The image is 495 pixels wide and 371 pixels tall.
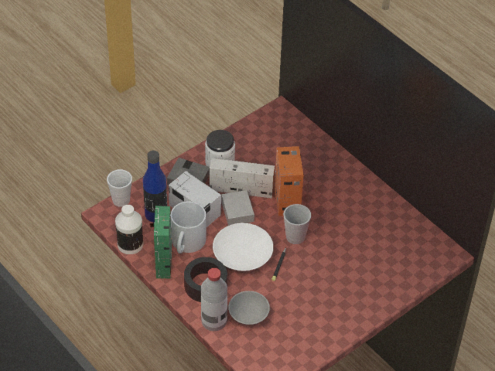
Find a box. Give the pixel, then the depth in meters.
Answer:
(241, 177), 3.447 meters

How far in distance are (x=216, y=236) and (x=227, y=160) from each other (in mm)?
223

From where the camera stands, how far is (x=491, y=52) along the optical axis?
4972 mm

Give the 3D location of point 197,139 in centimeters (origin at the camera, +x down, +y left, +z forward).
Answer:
(-16.3, 17.7, 464.5)

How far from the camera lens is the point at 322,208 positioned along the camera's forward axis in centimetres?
347.4

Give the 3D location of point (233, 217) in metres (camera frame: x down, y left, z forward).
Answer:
(0.083, 0.037, 3.407)

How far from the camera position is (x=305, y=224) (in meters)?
3.32

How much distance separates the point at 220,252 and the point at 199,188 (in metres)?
0.18

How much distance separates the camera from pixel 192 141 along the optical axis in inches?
182.57

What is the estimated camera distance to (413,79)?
10.512ft

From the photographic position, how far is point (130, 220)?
3.28 metres

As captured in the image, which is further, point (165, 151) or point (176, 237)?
point (165, 151)

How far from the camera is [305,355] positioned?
3.17 metres

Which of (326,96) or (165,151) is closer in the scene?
(326,96)

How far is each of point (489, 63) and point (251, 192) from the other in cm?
176.8

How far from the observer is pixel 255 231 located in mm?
3384

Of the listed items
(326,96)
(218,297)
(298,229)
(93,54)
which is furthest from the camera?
(93,54)

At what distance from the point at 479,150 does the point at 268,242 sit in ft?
1.95
